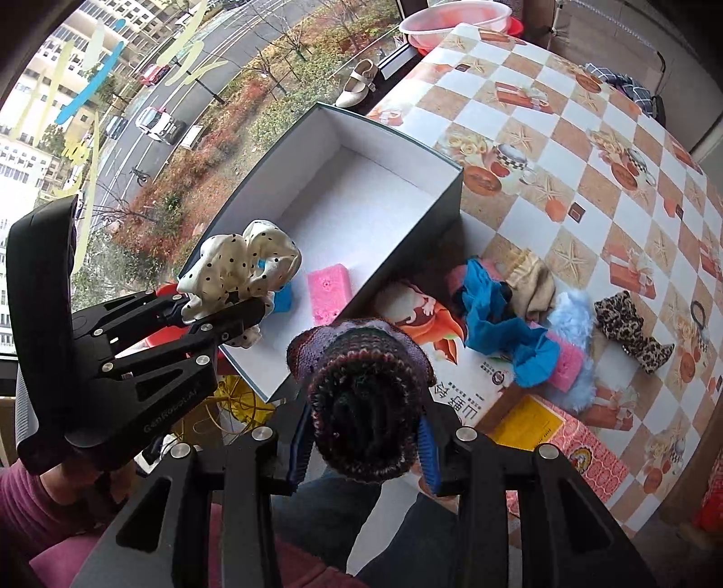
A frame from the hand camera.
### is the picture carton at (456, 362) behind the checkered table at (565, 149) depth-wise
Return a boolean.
false

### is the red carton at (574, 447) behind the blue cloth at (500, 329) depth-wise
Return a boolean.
false

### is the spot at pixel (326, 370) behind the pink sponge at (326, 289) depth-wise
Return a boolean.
false

